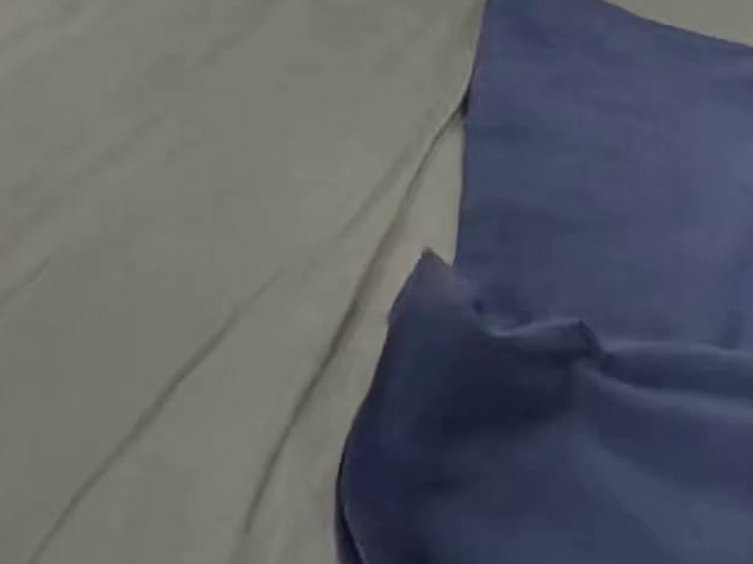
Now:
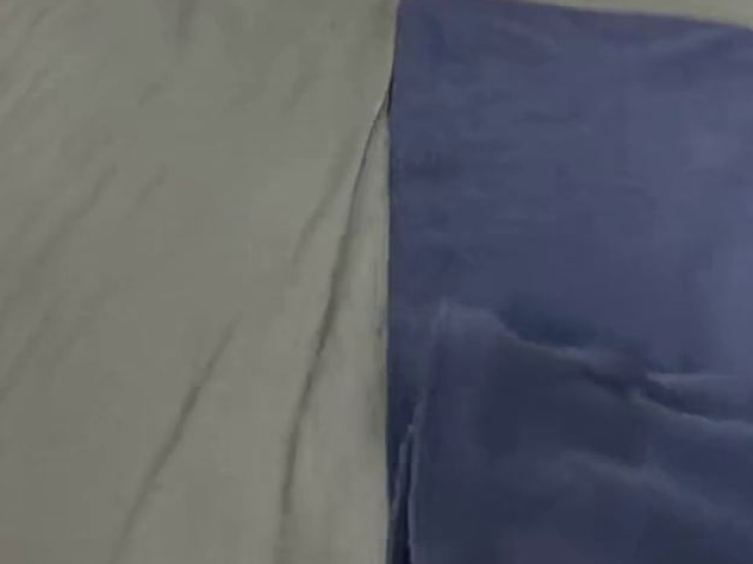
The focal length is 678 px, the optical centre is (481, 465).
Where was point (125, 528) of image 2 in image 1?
[76, 497]
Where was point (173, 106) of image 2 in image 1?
[238, 66]
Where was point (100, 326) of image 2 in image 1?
[104, 274]
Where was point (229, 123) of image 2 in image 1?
[291, 95]
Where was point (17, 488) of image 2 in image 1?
out of view
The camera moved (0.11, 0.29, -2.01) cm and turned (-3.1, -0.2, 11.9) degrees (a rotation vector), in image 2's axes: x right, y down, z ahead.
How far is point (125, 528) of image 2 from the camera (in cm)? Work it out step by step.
Same point in image 1: (76, 497)
Lens distortion: too large to triangulate
Depth by eye ≈ 16.8 cm
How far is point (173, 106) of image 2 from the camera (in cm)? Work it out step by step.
Same point in image 1: (238, 66)
Lens distortion: too large to triangulate
Depth by eye ≈ 25.4 cm
